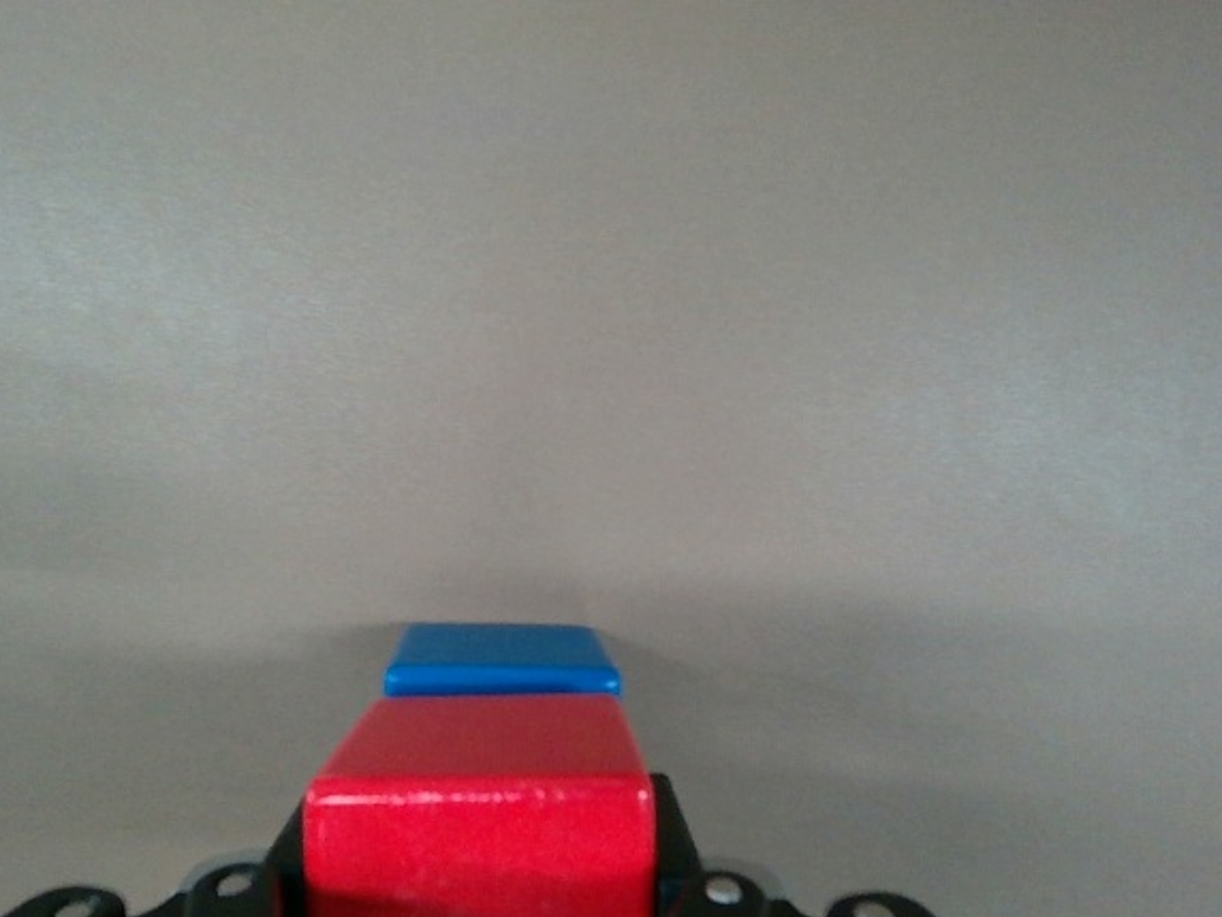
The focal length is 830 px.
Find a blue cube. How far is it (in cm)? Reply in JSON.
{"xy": [503, 659], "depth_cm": 17.5}
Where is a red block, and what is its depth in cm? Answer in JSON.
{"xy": [477, 858], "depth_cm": 11.5}
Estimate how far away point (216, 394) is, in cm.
20.7
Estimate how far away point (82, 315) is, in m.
0.20
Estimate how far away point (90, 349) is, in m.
0.20
